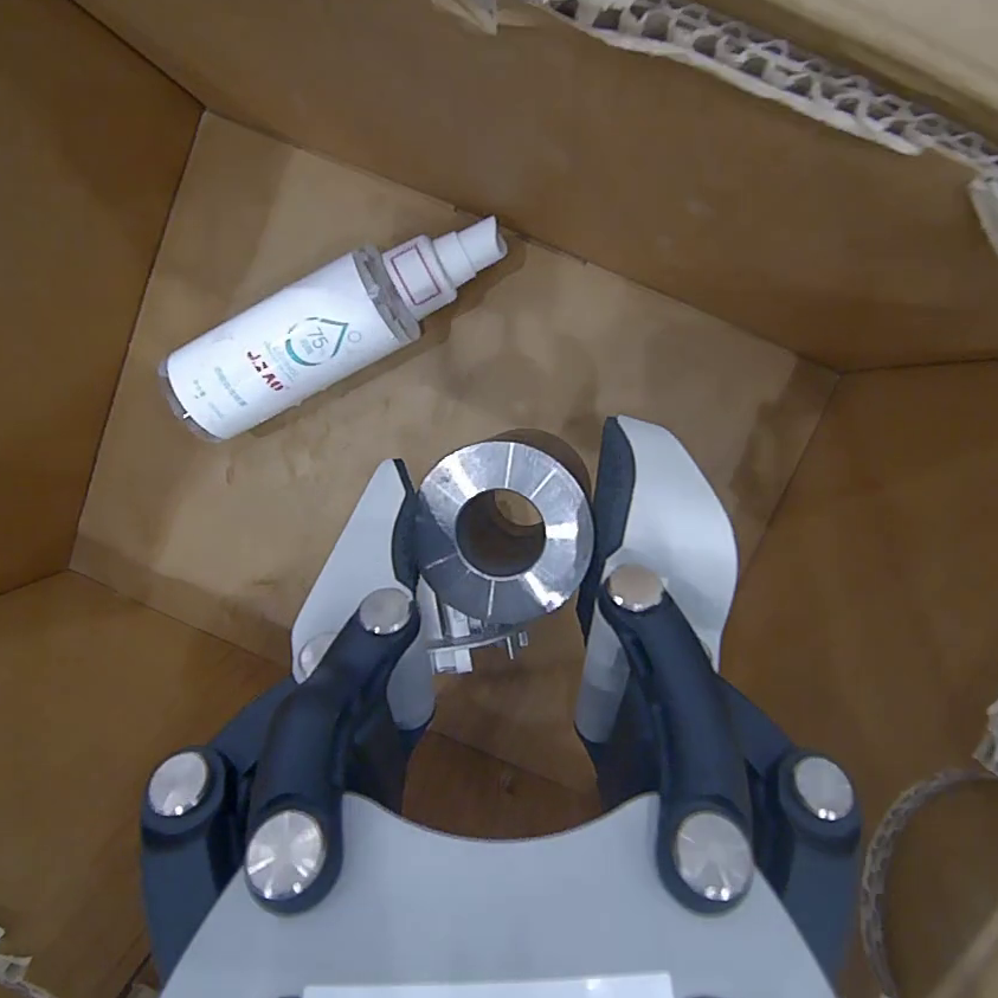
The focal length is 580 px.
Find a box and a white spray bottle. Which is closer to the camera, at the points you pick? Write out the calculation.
Box: at (951, 393), depth: about 15.6 cm
White spray bottle: at (361, 307), depth: about 20.6 cm
Depths: 15.6 < 20.6
Closer: box
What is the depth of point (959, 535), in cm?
13.3
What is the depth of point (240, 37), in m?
0.143
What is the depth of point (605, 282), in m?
0.235
